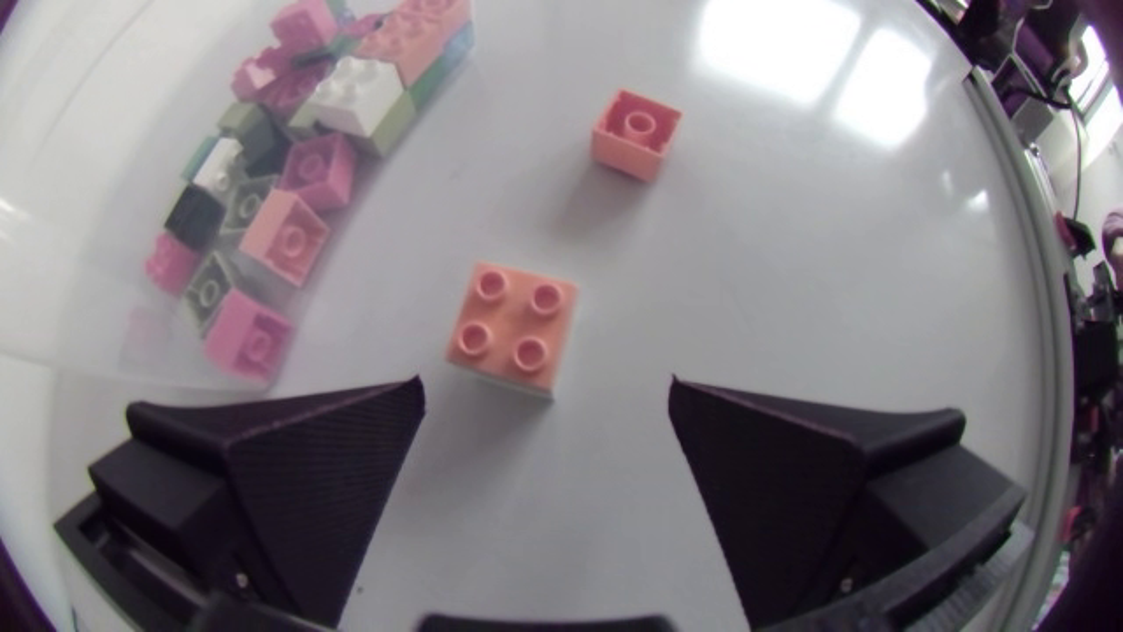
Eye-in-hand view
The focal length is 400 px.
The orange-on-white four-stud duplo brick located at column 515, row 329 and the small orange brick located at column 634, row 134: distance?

10.0 centimeters

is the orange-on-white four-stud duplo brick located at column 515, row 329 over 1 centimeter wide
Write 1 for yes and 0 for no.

1

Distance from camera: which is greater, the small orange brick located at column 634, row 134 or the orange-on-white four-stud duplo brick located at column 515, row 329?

the small orange brick

